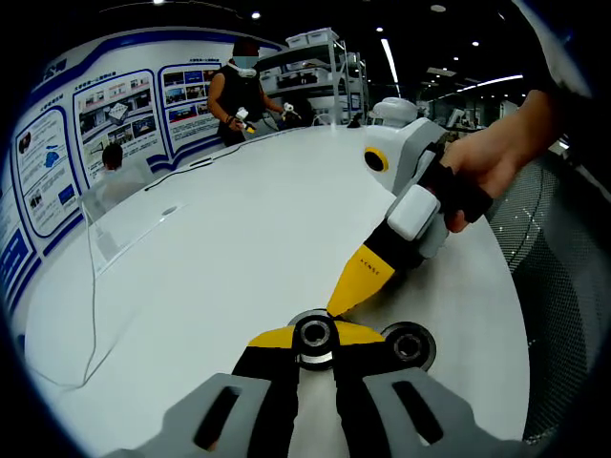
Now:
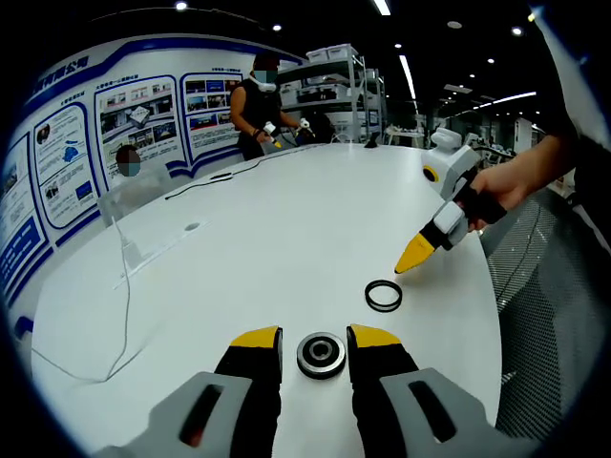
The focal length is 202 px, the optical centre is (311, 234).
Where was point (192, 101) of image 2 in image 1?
[170, 93]
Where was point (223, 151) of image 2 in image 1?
[204, 141]
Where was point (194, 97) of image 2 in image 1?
[172, 89]
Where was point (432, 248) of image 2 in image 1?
moved
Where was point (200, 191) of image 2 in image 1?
[179, 178]
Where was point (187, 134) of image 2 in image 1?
[167, 126]
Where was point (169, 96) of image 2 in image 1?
[147, 90]
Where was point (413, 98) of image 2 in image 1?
[396, 82]
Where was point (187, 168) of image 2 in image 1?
[168, 161]
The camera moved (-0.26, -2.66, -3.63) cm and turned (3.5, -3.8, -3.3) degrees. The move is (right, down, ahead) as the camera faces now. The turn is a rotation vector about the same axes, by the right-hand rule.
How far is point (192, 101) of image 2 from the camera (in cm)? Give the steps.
Match in image 1: (170, 93)
Lens distortion: too large to triangulate
Estimated depth ~ 161.9 cm
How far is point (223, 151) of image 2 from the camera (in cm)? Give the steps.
Match in image 1: (204, 141)
Lens distortion: too large to triangulate
Estimated depth ~ 226.2 cm
